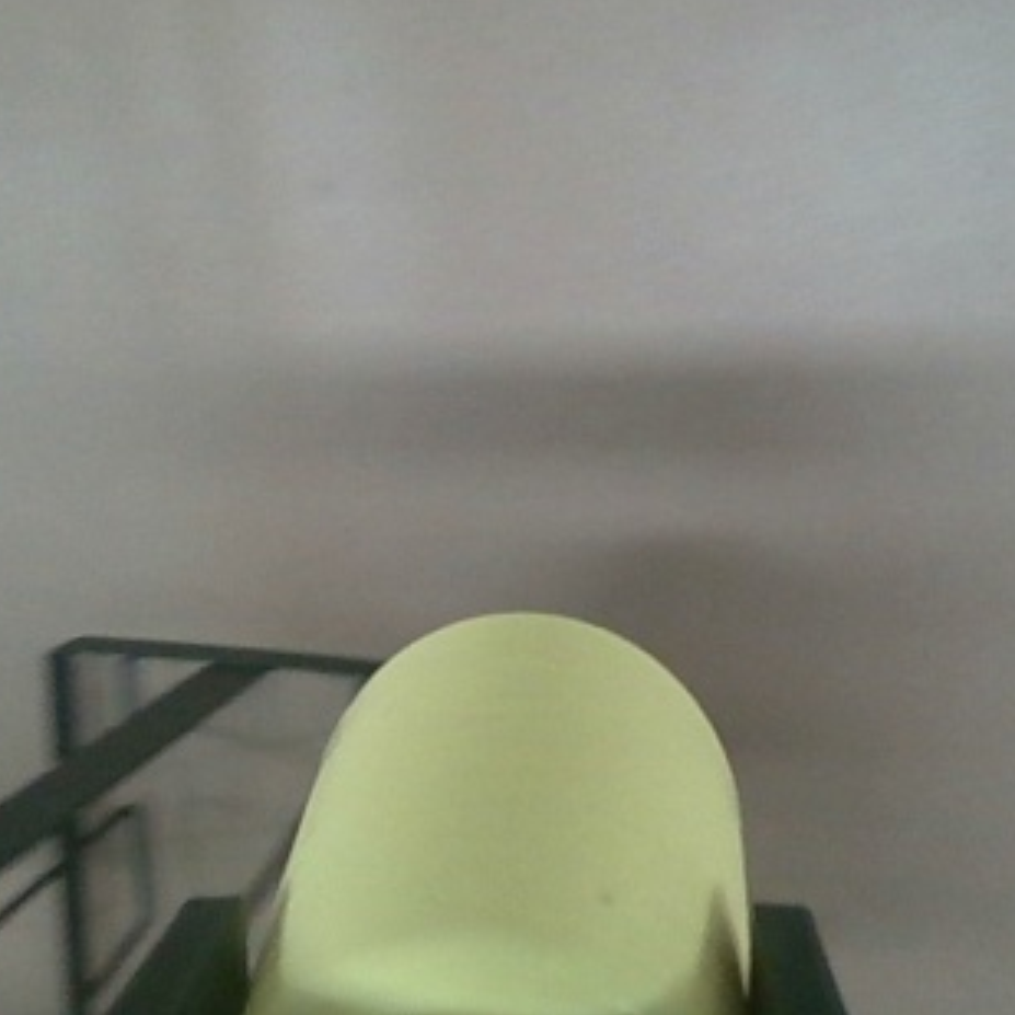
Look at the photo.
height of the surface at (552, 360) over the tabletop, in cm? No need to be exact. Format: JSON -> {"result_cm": 0}
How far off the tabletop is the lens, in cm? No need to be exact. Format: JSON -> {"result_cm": 36}
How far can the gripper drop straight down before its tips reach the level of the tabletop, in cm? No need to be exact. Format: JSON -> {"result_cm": 21}
